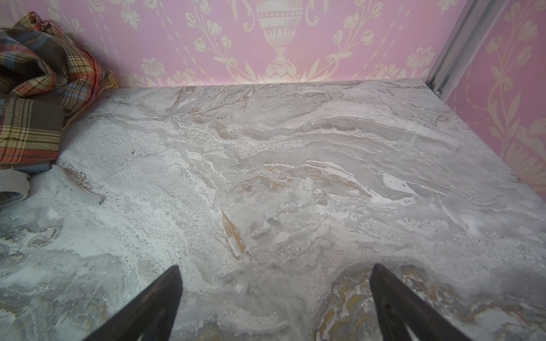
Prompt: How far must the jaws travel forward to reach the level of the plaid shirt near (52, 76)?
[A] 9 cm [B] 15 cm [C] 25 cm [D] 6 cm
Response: [C]

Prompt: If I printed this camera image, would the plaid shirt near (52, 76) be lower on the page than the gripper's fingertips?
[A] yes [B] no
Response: [B]

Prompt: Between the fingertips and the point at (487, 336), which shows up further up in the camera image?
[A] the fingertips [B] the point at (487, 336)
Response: [A]

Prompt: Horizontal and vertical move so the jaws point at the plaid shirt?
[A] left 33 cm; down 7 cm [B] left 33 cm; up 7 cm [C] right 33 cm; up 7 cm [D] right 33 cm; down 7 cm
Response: [B]

